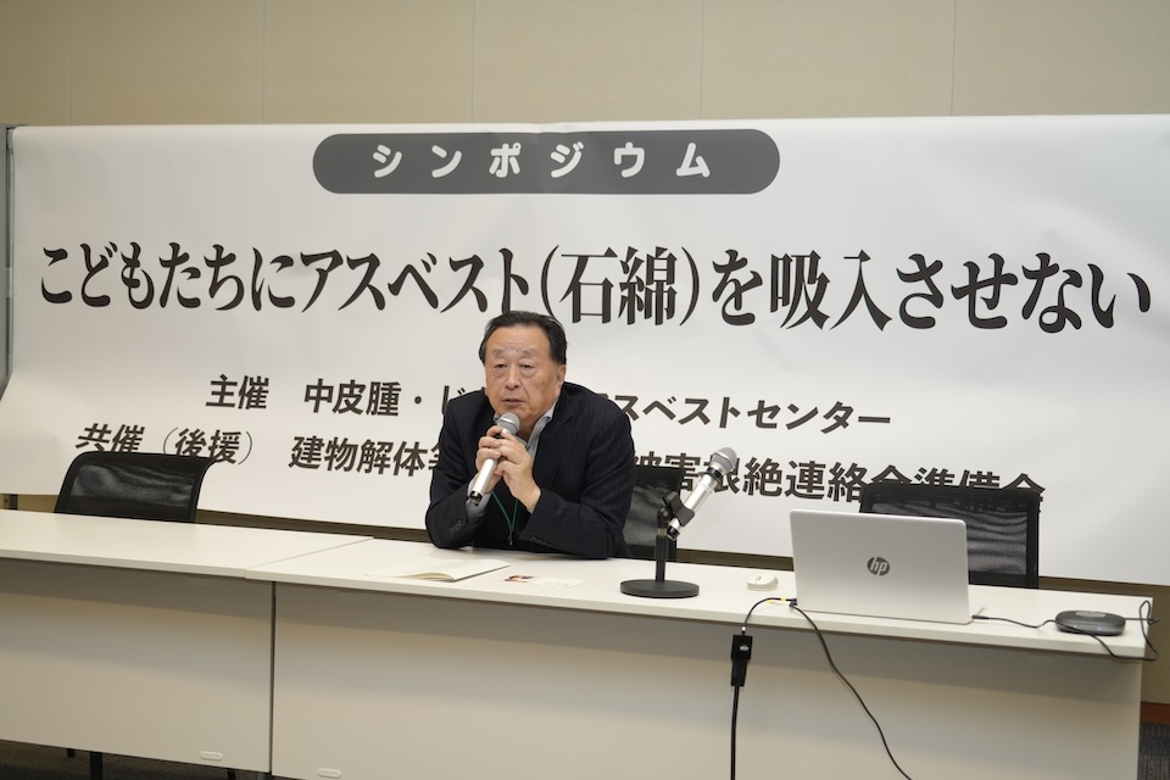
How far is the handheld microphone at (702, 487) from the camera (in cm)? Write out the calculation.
Edge pixels: (735, 451), (666, 529)
Physical size across the line of sight: about 21.6 cm
Size in pixels = sqrt((735 - 666)^2 + (529 - 451)^2) = 104 px
Focal length: about 1590 px
Distance from the camera = focal length * physical size / size in pixels = 1590 * 21.6 / 104 = 330.2 cm
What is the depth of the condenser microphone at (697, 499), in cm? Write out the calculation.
Edge pixels: (735, 450), (666, 530)
Physical size across the line of sight: about 21.8 cm
Size in pixels = sqrt((735 - 666)^2 + (530 - 450)^2) = 106 px
Distance from the camera = focal length * physical size / size in pixels = 1590 * 21.8 / 106 = 327.0 cm
